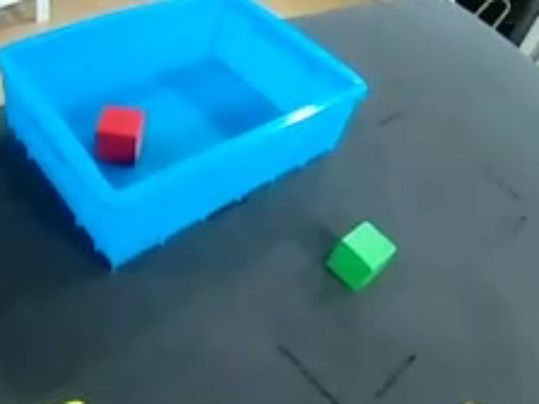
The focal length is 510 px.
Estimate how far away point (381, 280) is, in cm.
35.0
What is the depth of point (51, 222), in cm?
31.2
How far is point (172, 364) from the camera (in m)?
0.28
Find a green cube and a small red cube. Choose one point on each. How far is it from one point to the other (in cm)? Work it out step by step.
Green cube: at (362, 253), depth ≈ 32.1 cm
Small red cube: at (116, 143), depth ≈ 33.5 cm
Difference across the image ≈ 18.1 cm
Depth difference = 33.5 − 32.1 = 1.4 cm
Distance = √(difference across the image² + depth difference²) = √(18.1² + 1.4²) = 18.2 cm
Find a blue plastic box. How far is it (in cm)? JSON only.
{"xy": [239, 94], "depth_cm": 43.6}
